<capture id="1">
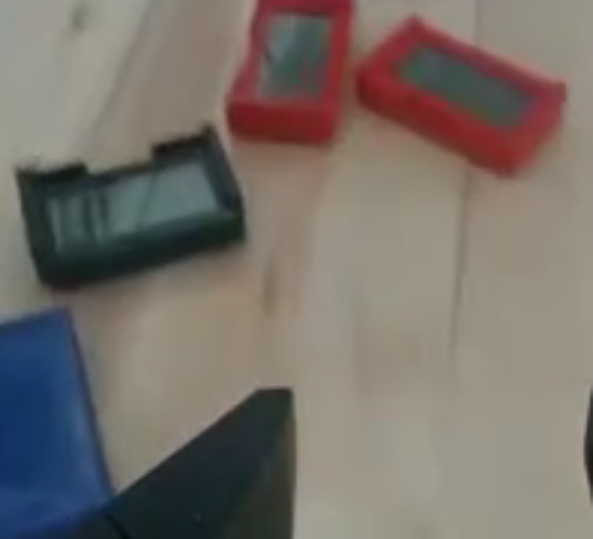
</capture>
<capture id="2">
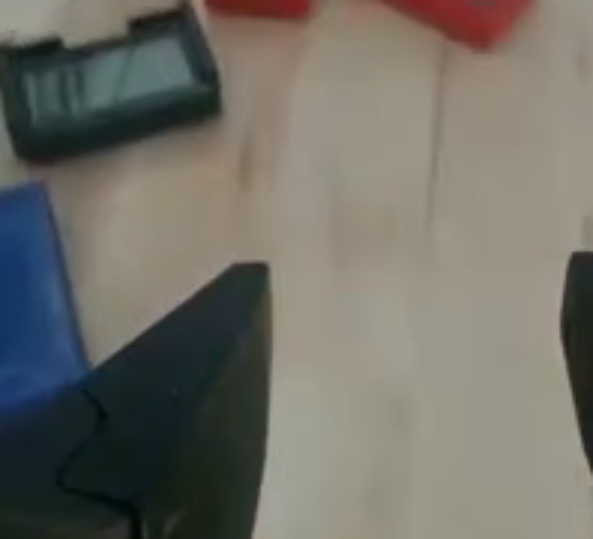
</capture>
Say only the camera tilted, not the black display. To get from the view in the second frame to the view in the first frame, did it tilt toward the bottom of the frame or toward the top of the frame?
toward the top of the frame

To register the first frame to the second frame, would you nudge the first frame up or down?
up

